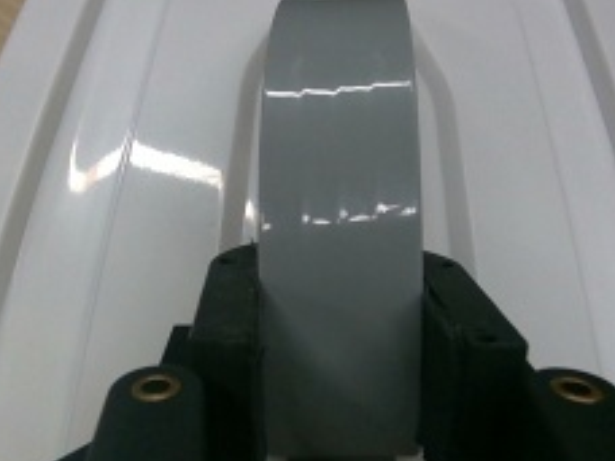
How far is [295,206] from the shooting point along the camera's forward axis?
0.317ft

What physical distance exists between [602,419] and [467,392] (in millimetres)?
16

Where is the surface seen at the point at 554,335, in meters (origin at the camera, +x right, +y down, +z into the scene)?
(0.079, 0.034, 0.191)

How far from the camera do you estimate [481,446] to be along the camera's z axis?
0.08 metres

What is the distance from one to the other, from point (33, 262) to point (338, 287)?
12.2 centimetres

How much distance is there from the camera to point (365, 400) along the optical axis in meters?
0.10

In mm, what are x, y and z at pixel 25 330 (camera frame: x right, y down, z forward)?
(-83, 29, 166)

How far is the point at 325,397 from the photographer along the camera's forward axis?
0.10 metres

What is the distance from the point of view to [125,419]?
6.4cm

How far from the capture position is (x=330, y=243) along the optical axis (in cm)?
9.5

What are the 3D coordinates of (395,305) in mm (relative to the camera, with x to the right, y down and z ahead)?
(14, 12, 94)

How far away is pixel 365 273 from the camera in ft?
0.31

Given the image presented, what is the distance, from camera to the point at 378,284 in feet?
0.31

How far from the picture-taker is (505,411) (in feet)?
0.26
